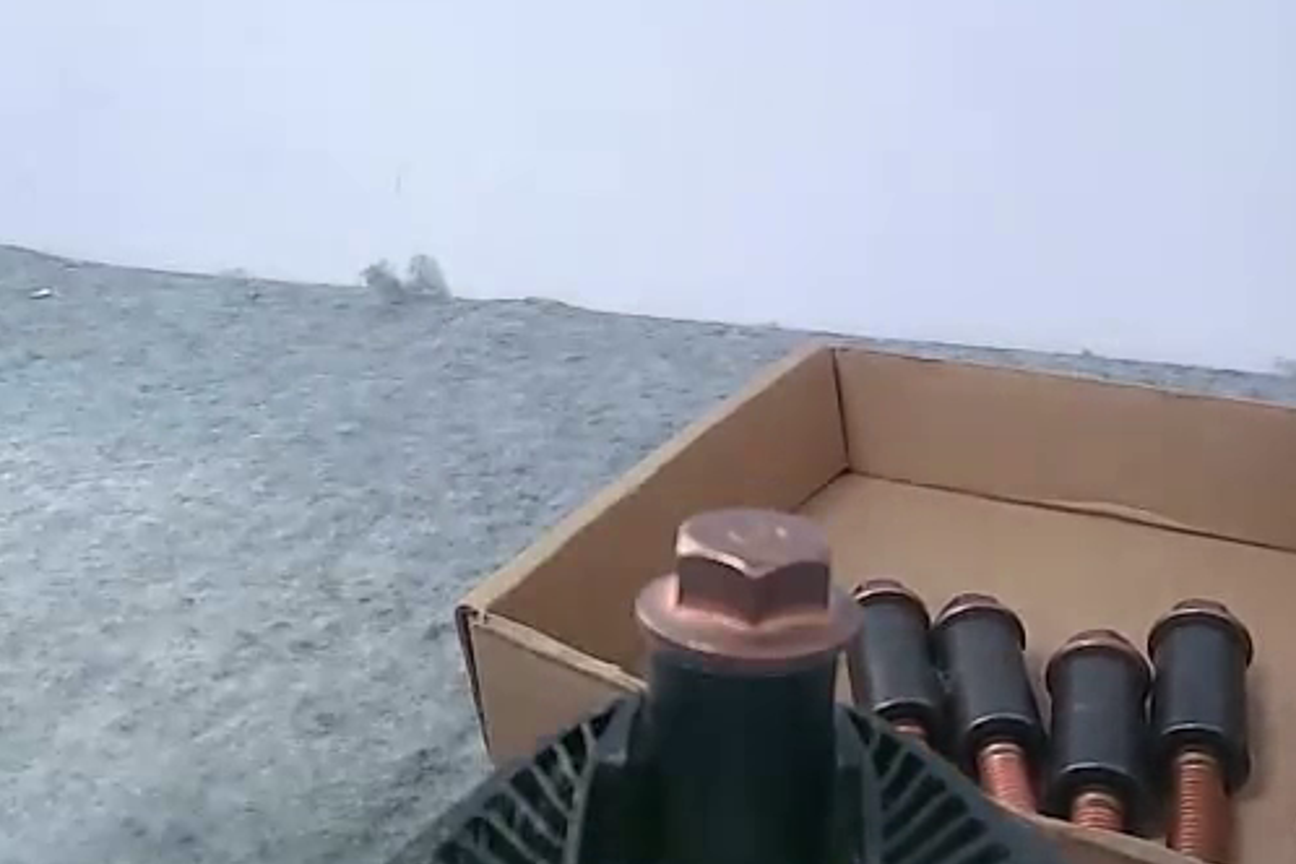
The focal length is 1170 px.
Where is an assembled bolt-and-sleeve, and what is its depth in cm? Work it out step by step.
Position in the image: (740, 638)
Edge pixels: (654, 809), (828, 809)
Size in pixels = 828 - 654 = 174 px
Physical size ~ 1.7 cm
Depth = focal length * physical size / size in pixels = 1170 * 1.7 / 174 = 11.4 cm
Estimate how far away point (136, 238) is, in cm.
57.4
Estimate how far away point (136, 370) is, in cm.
45.1
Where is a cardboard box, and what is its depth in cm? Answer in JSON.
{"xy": [1112, 454], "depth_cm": 30.8}
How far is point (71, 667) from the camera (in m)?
0.278
